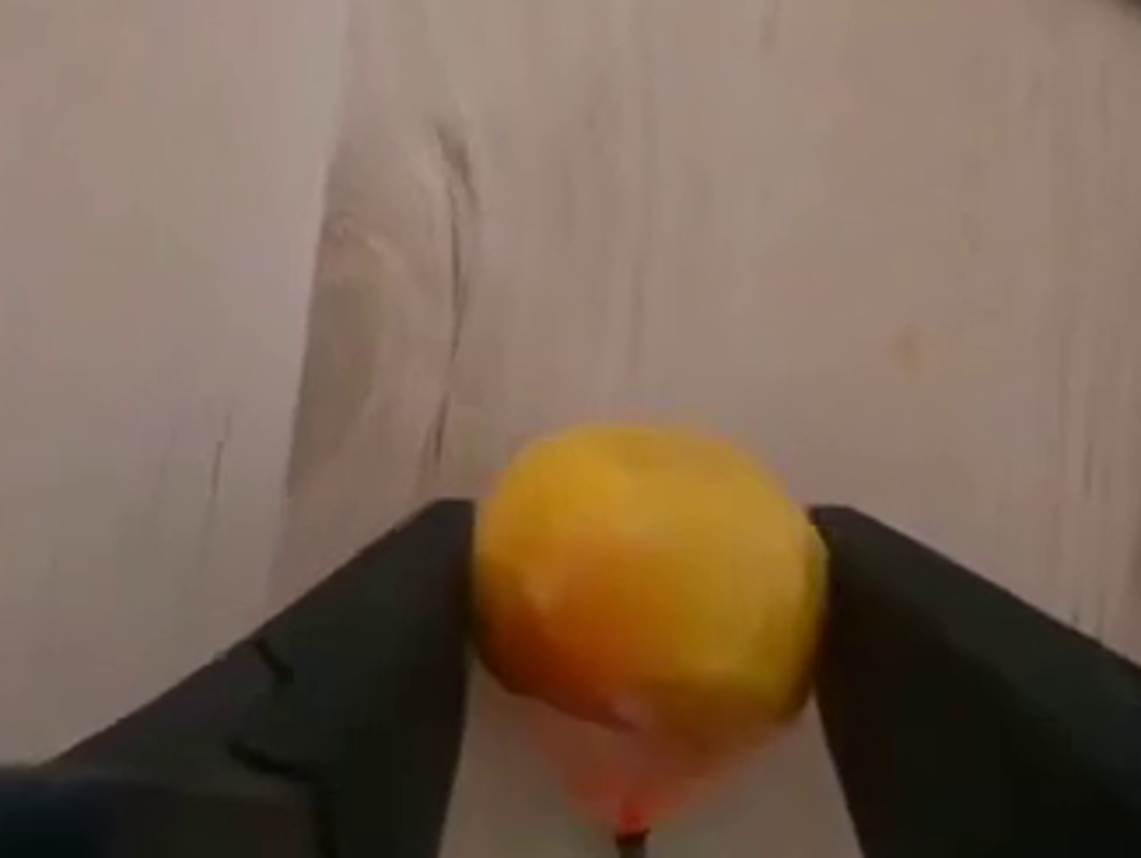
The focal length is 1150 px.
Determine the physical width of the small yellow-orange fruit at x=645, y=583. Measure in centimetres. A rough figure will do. 3 centimetres
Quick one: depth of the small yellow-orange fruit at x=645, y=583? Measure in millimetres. 89 millimetres
